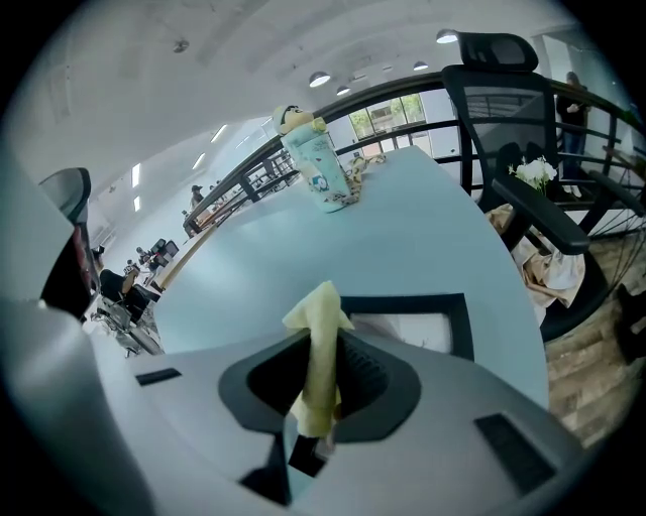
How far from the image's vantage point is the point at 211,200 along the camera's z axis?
1.268m

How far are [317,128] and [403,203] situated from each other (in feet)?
0.626

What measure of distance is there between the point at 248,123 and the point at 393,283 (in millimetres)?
6032

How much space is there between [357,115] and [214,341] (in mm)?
6841

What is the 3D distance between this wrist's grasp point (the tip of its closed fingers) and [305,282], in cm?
9.5

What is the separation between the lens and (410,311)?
11.0cm

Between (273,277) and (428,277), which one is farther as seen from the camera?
(273,277)

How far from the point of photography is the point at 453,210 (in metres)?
0.172

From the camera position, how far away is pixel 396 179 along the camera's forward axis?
0.305m

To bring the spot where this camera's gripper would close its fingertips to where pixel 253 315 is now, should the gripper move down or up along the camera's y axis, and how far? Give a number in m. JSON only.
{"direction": "down", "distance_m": 0.039}

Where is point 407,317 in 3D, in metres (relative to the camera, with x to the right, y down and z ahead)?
(0.070, 0.055, 0.109)

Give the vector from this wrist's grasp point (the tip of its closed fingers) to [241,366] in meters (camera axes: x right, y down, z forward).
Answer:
(-0.029, -0.002, -0.054)

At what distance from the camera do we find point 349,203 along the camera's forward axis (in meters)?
0.300

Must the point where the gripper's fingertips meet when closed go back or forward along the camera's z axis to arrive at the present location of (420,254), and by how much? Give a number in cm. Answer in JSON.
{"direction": "forward", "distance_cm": 4.7}

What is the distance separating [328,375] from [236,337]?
0.158m

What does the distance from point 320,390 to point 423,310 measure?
97 millimetres

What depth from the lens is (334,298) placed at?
10.4 cm

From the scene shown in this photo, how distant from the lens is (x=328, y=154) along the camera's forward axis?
24.0 cm

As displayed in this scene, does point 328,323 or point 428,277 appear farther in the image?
point 428,277

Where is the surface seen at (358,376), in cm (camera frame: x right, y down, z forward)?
(2.0, 6.9, 6.8)

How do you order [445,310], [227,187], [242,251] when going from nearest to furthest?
[445,310] < [242,251] < [227,187]

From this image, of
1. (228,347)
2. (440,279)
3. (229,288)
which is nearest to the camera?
(440,279)

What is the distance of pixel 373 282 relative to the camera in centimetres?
15.6

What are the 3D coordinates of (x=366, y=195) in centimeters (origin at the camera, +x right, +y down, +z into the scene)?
(9.6, -12.2, 30.8)

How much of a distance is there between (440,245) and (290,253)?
0.749ft

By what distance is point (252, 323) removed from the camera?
0.184 meters

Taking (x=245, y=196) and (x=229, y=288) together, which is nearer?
(x=229, y=288)
